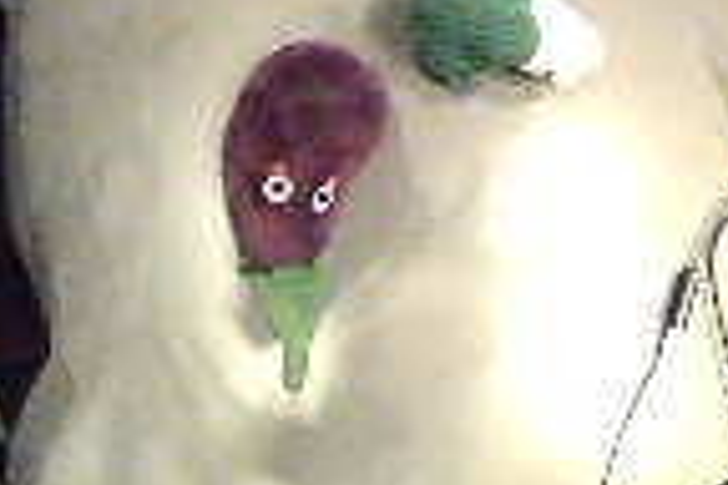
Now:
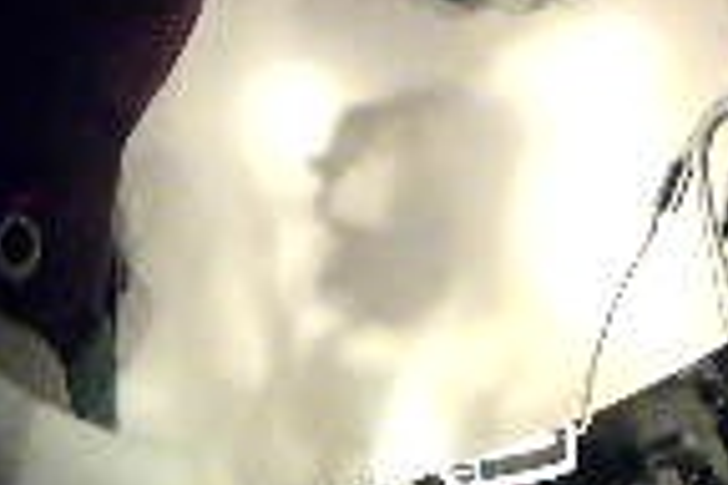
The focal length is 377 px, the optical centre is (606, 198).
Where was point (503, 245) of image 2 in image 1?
[485, 376]
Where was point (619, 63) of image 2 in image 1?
[617, 164]
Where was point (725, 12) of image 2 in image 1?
[719, 111]
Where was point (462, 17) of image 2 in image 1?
[453, 103]
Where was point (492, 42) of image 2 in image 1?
[486, 134]
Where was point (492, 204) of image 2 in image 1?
[473, 326]
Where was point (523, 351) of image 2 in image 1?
out of view
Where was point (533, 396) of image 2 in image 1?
out of view
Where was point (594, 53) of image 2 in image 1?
[590, 152]
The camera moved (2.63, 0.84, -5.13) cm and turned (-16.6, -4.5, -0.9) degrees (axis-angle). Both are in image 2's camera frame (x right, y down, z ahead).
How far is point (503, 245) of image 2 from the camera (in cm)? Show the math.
Same point in image 1: (485, 376)
Lens distortion: too large to triangulate
Depth ≈ 35.1 cm
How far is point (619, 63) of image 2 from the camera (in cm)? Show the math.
Same point in image 1: (617, 164)
Lens distortion: small
Corrected for the turn = (617, 164) rotated by (16.6, 4.5, 0.9) degrees = (650, 47)
Shift in x = 650 − 619 = 31 px
Pixels from centre = 650 − 606 = 44 px
Depth = (focal length × move right − pixels from centre × move ahead) / shift = (377 × 2.63 − 44 × (-5.13)) / 31 = (991.51 − (-225.72)) / 31 = 1217.23 / 31 = 39.3 cm
